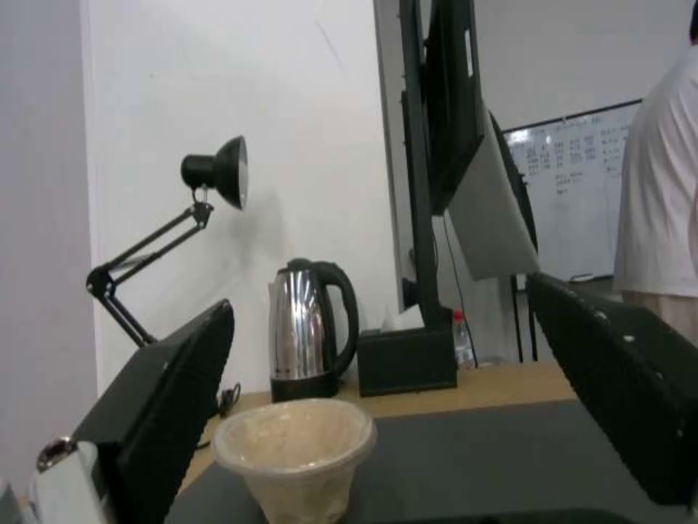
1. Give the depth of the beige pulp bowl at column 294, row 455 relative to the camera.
I'd estimate 42.1 cm.
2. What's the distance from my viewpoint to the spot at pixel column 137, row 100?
100.5 cm from the camera.
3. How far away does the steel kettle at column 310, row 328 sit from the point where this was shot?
Approximately 76.3 cm.
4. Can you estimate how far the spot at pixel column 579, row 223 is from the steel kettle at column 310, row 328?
Close to 243.4 cm.
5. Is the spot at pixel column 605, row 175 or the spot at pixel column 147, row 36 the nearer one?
The spot at pixel column 147, row 36 is the nearer one.
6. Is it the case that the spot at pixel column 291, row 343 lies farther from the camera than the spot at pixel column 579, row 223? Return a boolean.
False
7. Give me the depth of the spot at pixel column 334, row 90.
Maybe 91.6 cm.
